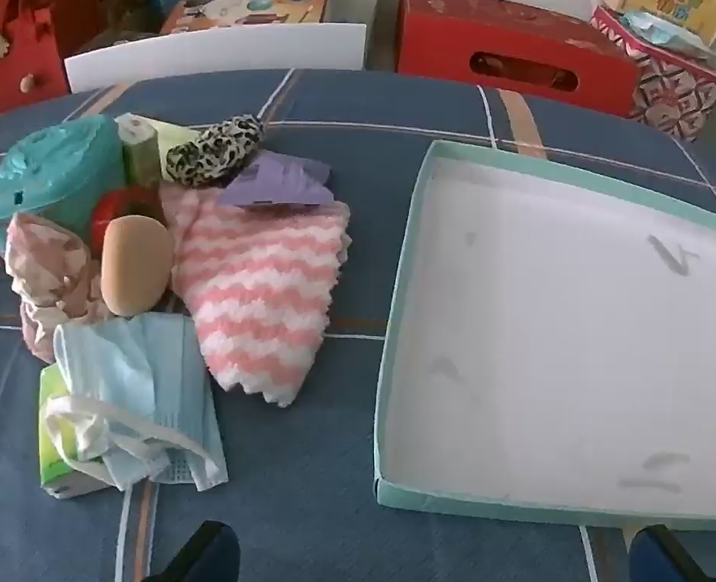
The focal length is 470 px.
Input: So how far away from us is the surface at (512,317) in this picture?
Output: 9.4 inches.
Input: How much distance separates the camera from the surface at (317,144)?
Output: 14.0 inches.
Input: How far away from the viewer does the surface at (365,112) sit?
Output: 15.7 inches.
